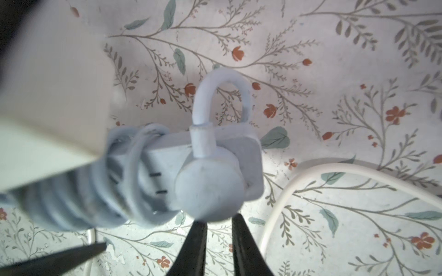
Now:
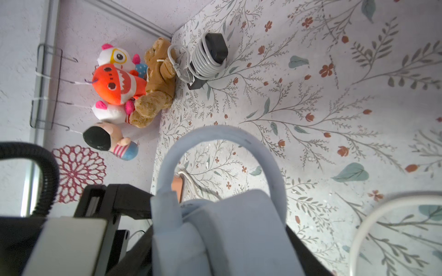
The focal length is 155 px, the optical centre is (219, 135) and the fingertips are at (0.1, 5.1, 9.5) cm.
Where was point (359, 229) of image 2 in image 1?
[273, 204]
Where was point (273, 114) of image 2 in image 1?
[179, 33]
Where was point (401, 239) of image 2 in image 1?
[300, 204]
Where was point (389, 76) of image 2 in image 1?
[339, 19]
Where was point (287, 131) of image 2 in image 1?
[201, 70]
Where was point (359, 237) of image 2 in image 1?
[275, 214]
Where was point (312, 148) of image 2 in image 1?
[234, 103]
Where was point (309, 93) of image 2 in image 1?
[242, 10]
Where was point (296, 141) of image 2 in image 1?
[213, 89]
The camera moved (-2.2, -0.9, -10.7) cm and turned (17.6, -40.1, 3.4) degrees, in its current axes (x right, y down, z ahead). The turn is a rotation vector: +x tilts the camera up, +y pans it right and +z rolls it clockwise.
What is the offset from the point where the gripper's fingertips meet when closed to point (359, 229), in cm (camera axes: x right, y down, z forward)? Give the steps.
Match in image 1: (273, 204)
Lens distortion: small
Corrected for the turn = (273, 204) rotated by (-17.6, 40.1, -3.4) degrees = (589, 397)
Shift in x = 589 − 359 = 230 px
Pixels from centre = 589 − 219 = 370 px
Depth = (focal length × move right − pixels from centre × move ahead) / shift = (155 × (-2.2) − 370 × (-10.7)) / 230 = (-341 − (-3959)) / 230 = 3618 / 230 = 15.7 cm
Right of the camera ≈ 14.3 cm
Down from the camera ≈ 9.0 cm
Offset = (right, down, depth) − fingertips = (14.3, 9.0, 15.7) − (0.1, 5.1, 9.5) = (14.2, 3.9, 6.2) cm
Would the fingertips close on that exact spot? no
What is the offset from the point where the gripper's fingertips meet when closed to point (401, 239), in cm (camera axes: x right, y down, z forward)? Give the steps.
Match in image 1: (300, 204)
Lens distortion: small
Corrected for the turn = (300, 204) rotated by (-17.6, 40.1, -3.4) degrees = (820, 489)
Shift in x = 820 − 401 = 419 px
Pixels from centre = 820 − 219 = 601 px
Depth = (focal length × move right − pixels from centre × move ahead) / shift = (155 × (-2.2) − 601 × (-10.7)) / 419 = (-341 − (-6430.7)) / 419 = 6089.7 / 419 = 14.5 cm
Right of the camera ≈ 17.2 cm
Down from the camera ≈ 9.2 cm
Offset = (right, down, depth) − fingertips = (17.2, 9.2, 14.5) − (0.1, 5.1, 9.5) = (17.1, 4.1, 5.0) cm
Would the fingertips close on that exact spot? no
